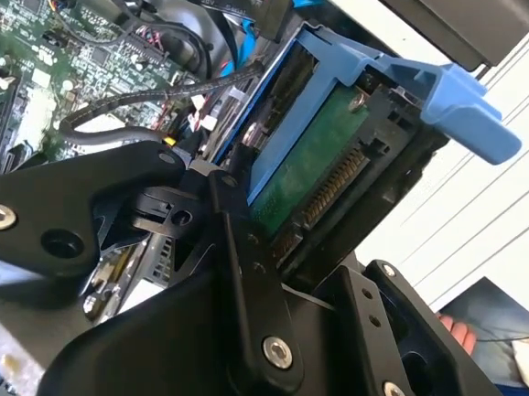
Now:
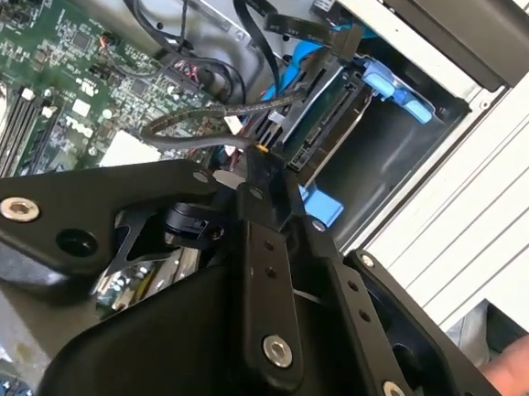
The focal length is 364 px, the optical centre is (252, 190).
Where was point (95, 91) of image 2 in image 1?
[54, 60]
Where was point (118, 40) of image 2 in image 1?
[72, 2]
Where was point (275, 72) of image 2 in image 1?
[231, 44]
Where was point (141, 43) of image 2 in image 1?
[99, 5]
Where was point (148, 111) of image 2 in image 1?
[112, 81]
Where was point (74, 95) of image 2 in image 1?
[32, 64]
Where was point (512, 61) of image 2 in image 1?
[496, 34]
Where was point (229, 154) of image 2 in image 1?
[192, 131]
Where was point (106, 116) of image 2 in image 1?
[67, 88]
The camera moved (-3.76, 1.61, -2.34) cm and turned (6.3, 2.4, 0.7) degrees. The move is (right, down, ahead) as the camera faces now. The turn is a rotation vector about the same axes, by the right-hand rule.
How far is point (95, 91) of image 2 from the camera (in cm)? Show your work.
Same point in image 1: (54, 60)
Lens distortion: small
With the camera's turn undone = (54, 60) rotated by (-6.3, -2.4, -0.7) degrees = (39, 104)
Shift in x = 39 − 95 = -56 px
Pixels from centre = 39 − 252 = -213 px
Depth = (focal length × move right − pixels from centre × move ahead) / shift = (364 × (-3.76) − (-213) × (-2.34)) / (-56) = (-1368.64 − 498.42) / (-56) = -1867.06 / (-56) = 33.3 cm
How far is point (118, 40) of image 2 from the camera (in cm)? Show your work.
Same point in image 1: (72, 2)
Lens distortion: small
With the camera's turn undone = (72, 2) rotated by (-6.3, -2.4, -0.7) degrees = (60, 49)
Shift in x = 60 − 118 = -58 px
Pixels from centre = 60 − 252 = -192 px
Depth = (focal length × move right − pixels from centre × move ahead) / shift = (364 × (-3.76) − (-192) × (-2.34)) / (-58) = (-1368.64 − 449.28) / (-58) = -1817.92 / (-58) = 31.3 cm
